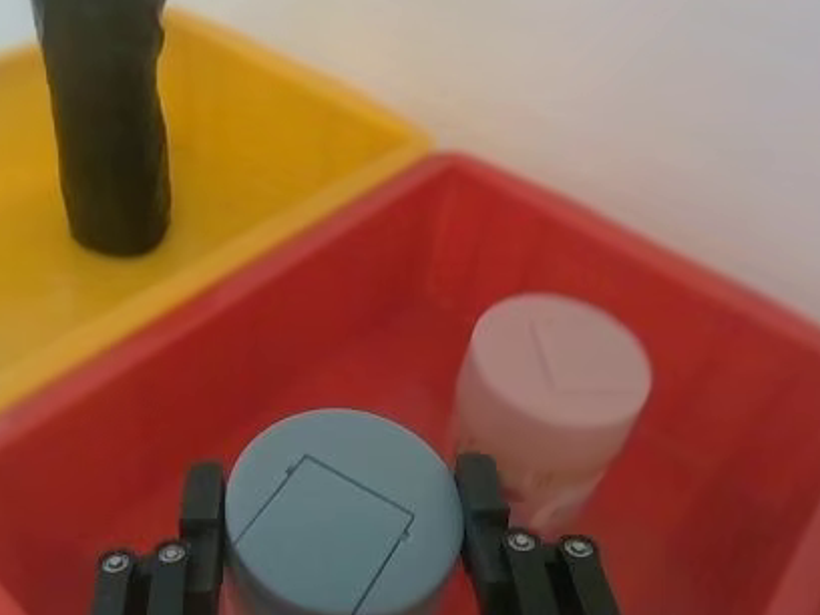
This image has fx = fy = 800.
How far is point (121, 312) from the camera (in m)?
0.239
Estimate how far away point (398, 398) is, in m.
0.310
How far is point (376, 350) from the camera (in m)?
0.328
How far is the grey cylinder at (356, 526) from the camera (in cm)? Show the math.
True size ≈ 4.8 cm
Edges: (226, 526), (461, 526)
Apparent size = 461 - 226 = 235 px
Depth = focal length * true size / apparent size = 800 * 4.8 / 235 = 16.3 cm
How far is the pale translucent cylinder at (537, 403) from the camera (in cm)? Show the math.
True size ≈ 4.7 cm
Edges: (465, 360), (617, 451)
Apparent size = sqrt((617 - 465)^2 + (451 - 360)^2) = 177 px
Depth = focal length * true size / apparent size = 800 * 4.7 / 177 = 21.2 cm
